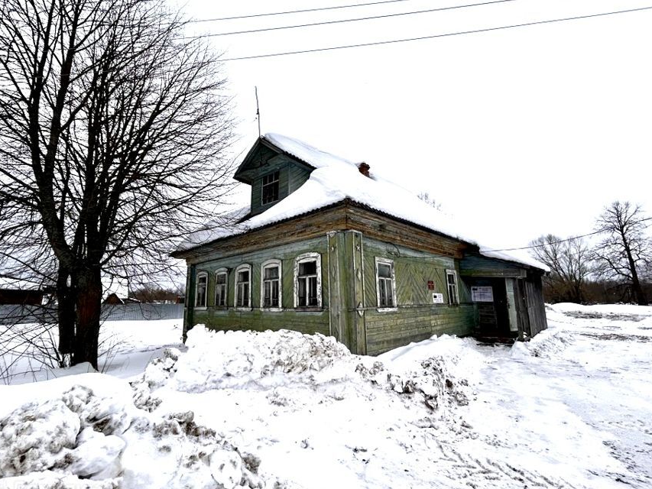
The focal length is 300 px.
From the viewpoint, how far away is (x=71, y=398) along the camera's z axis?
2676mm

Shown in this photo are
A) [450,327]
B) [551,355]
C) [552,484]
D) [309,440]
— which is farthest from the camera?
[450,327]

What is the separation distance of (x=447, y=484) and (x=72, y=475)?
349cm

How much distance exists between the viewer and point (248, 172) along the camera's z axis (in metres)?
13.8

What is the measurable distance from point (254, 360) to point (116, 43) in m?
7.74

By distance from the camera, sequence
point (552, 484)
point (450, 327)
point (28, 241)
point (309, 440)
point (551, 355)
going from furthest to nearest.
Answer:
point (450, 327), point (551, 355), point (28, 241), point (309, 440), point (552, 484)

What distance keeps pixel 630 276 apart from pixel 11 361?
157 feet

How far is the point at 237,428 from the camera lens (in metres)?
4.31

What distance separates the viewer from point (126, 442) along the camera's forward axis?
8.62 ft

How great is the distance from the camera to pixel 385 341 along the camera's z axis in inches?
340

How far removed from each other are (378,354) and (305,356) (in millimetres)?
2805

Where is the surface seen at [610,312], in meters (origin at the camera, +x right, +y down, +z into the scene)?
(25.09, 5.99, 27.12)

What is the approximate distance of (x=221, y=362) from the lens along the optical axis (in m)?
6.11

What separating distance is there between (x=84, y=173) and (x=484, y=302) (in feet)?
49.4

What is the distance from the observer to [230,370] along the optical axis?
19.4 ft

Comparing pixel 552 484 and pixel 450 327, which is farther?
pixel 450 327

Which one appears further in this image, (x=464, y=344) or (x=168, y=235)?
(x=464, y=344)

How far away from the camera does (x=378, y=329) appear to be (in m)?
8.47

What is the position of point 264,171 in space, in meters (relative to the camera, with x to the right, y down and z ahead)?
(-2.63, -3.13, 12.95)

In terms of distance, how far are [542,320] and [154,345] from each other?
17.7 meters

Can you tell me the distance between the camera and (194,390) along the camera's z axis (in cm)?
570

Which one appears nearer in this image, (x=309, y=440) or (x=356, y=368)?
(x=309, y=440)

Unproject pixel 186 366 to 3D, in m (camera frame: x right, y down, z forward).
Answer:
(-2.87, 2.52, 6.18)
